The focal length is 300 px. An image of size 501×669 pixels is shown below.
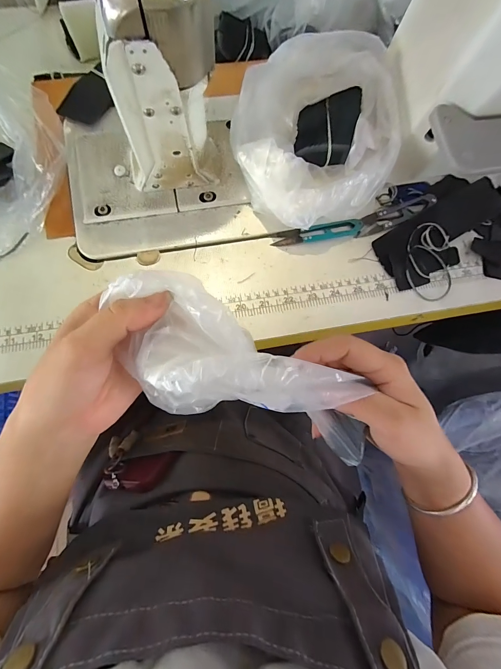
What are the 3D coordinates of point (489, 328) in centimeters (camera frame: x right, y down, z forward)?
(33.2, -0.8, 43.0)

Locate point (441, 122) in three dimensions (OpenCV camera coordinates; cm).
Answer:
(16.8, -18.8, 27.2)

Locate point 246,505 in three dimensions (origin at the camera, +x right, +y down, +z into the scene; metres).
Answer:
(-0.004, 0.158, 0.281)

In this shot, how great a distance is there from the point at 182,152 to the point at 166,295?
7.16 inches

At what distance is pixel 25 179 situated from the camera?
0.31 meters

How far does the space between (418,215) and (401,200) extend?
27mm

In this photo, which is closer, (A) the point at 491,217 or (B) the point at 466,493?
(B) the point at 466,493

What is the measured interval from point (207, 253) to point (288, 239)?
0.301ft

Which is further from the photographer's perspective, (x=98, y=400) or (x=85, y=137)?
(x=85, y=137)

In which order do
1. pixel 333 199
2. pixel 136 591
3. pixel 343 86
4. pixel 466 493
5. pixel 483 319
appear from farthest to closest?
pixel 483 319
pixel 343 86
pixel 333 199
pixel 466 493
pixel 136 591

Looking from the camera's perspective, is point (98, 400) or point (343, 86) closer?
point (98, 400)

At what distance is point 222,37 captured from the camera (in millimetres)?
362

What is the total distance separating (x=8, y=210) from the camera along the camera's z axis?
1.023ft

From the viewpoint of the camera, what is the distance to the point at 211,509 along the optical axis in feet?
0.94

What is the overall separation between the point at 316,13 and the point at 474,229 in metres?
0.32

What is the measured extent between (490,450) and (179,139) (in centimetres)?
62.0

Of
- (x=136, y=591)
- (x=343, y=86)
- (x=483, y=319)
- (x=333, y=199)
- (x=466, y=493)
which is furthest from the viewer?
(x=483, y=319)

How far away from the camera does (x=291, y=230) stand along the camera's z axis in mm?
346

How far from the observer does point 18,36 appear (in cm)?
40.9

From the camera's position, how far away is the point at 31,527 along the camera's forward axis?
0.712ft

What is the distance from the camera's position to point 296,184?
305 millimetres

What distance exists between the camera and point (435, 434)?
20.6cm

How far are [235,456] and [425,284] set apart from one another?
28.4 centimetres
